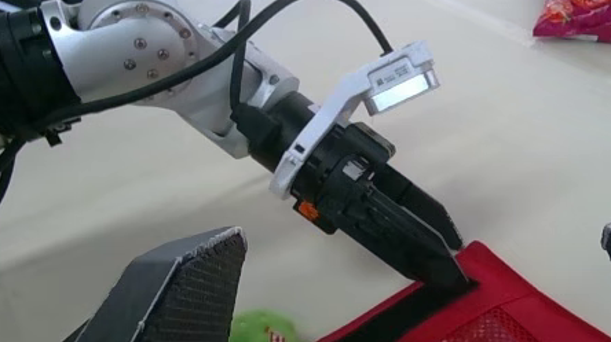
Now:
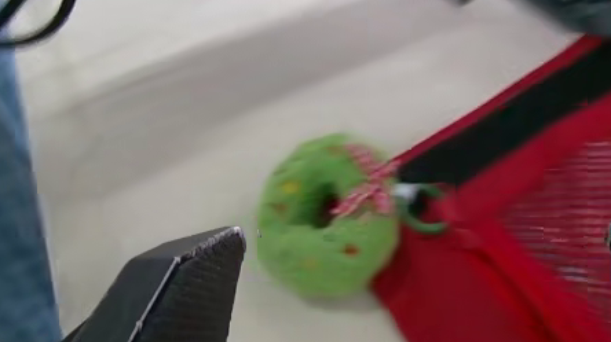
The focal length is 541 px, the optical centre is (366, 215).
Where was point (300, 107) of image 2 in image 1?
hidden
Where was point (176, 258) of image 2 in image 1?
on the gripper
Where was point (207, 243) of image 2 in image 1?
on the gripper
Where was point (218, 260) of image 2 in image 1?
on the gripper
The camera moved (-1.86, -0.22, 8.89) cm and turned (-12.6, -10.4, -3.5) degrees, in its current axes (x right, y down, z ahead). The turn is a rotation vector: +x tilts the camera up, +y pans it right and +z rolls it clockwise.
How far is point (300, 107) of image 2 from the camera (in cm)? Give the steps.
In image 1: hidden, so can't triangulate
Estimated depth ≈ 26.4 cm
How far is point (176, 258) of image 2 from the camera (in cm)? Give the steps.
In image 1: it moves with the camera, so can't triangulate
Estimated depth ≈ 7.4 cm
